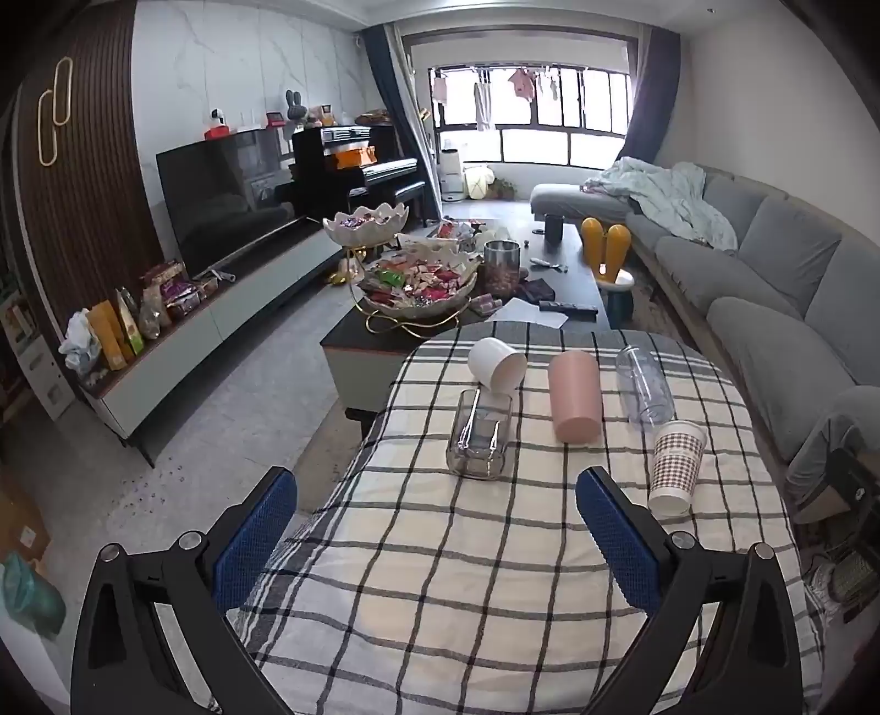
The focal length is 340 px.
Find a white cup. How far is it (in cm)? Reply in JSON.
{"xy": [496, 364], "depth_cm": 43.4}
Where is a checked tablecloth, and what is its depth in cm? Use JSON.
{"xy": [440, 550], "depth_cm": 30.6}
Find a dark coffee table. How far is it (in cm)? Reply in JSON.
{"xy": [571, 247], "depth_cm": 124.3}
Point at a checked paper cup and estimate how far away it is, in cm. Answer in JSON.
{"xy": [675, 466], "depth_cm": 28.4}
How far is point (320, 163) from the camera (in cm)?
196.4
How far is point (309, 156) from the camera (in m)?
1.926
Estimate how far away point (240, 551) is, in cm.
6.6
